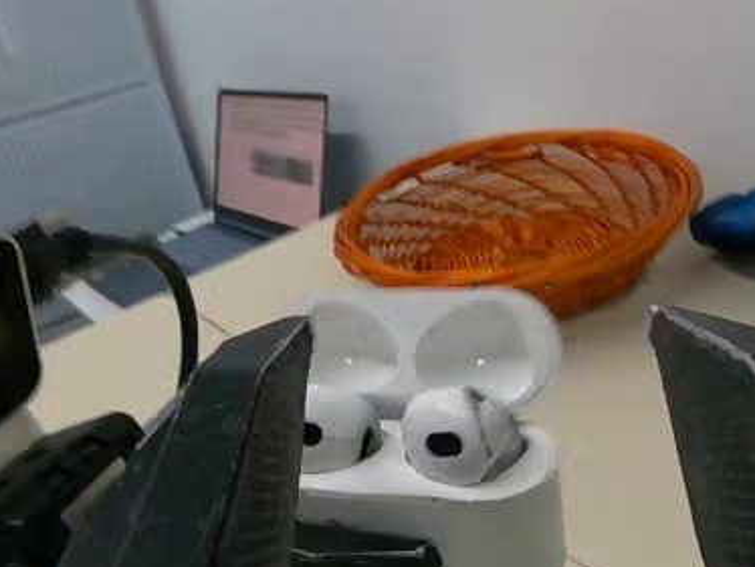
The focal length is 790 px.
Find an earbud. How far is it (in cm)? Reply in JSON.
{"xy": [463, 436], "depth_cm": 12.5}
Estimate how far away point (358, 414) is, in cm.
13.7
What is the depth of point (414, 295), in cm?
14.3
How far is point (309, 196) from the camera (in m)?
1.072
